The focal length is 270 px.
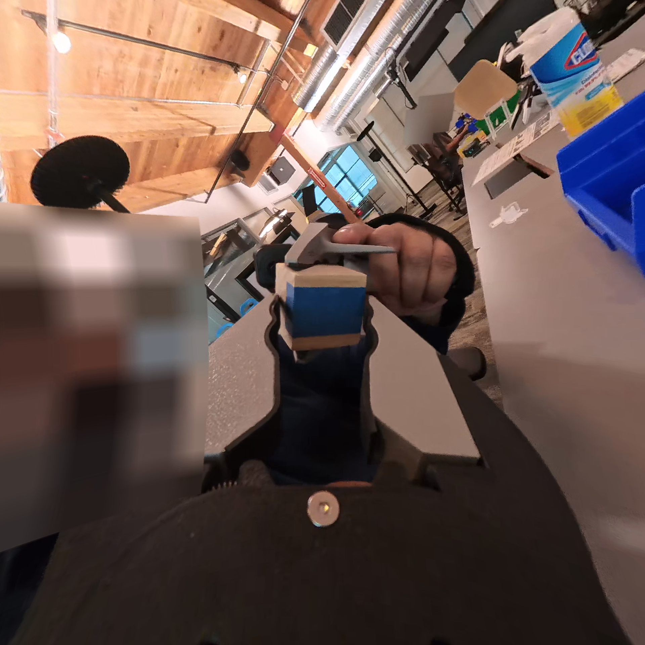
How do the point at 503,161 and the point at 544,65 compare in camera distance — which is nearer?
the point at 544,65

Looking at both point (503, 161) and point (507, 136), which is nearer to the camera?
point (503, 161)

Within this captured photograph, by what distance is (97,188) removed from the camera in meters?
1.232

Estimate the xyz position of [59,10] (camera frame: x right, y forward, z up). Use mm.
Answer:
(-1867, 1919, 2212)

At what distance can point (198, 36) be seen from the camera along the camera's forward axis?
9.418 feet

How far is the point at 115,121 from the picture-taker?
2.604 m

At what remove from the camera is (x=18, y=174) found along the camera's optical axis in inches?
99.98

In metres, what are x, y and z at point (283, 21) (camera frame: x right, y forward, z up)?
(-0.476, 3.318, 3.688)

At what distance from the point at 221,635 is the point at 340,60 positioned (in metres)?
5.204

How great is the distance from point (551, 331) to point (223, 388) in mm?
325

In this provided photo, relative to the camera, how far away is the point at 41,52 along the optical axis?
6.618ft

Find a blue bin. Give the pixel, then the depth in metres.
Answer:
(603, 185), 0.329 metres

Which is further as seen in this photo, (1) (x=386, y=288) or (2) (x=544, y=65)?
(2) (x=544, y=65)

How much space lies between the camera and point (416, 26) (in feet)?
3.849

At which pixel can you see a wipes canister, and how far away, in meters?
(572, 73), 0.511 meters

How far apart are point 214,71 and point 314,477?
4714 mm

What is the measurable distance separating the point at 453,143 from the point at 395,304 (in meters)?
3.876

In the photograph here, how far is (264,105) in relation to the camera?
4.650 metres

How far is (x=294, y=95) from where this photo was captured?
398.0 cm
